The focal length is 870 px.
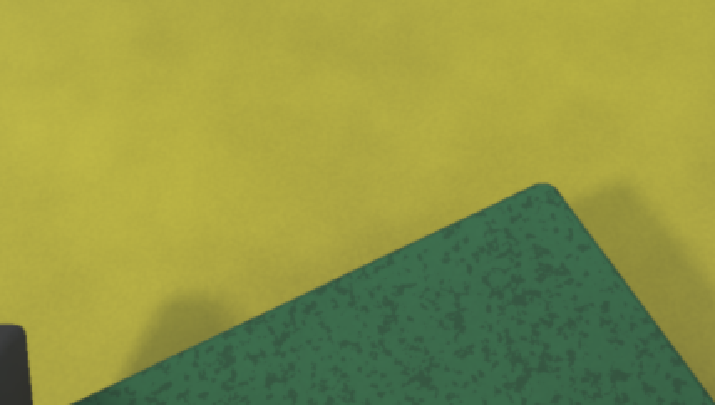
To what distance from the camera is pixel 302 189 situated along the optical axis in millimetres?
186

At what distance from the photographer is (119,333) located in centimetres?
17.2

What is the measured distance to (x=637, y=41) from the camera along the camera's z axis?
0.201 metres

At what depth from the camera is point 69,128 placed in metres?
0.199

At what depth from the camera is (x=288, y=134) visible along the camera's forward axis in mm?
194

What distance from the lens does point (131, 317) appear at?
6.84 inches

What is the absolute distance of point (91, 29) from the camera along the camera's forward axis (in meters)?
0.215

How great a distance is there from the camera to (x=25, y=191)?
19.1 centimetres

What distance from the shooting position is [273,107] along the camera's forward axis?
0.650 ft
